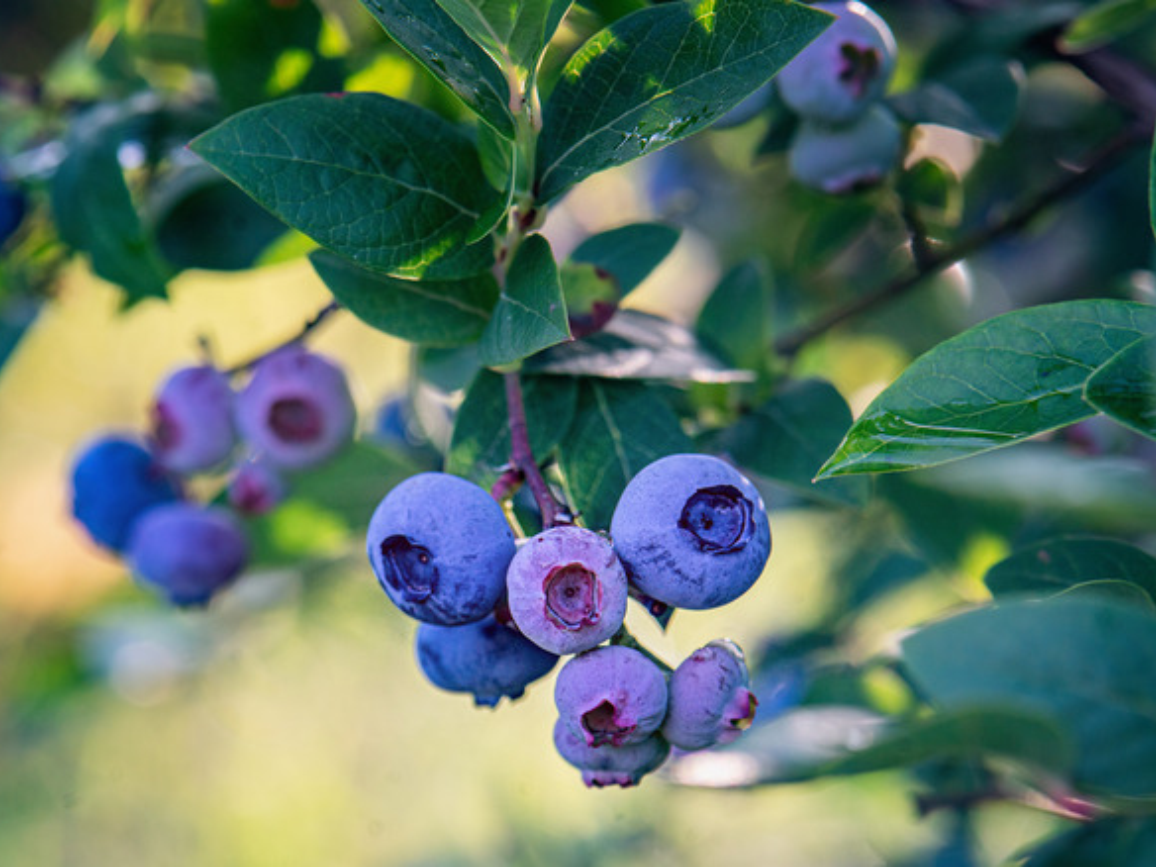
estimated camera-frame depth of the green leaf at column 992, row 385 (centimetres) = 15.0
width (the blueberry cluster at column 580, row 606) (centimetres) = 3.9
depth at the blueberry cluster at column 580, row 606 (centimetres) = 15.2
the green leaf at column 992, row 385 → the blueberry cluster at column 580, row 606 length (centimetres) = 4.7
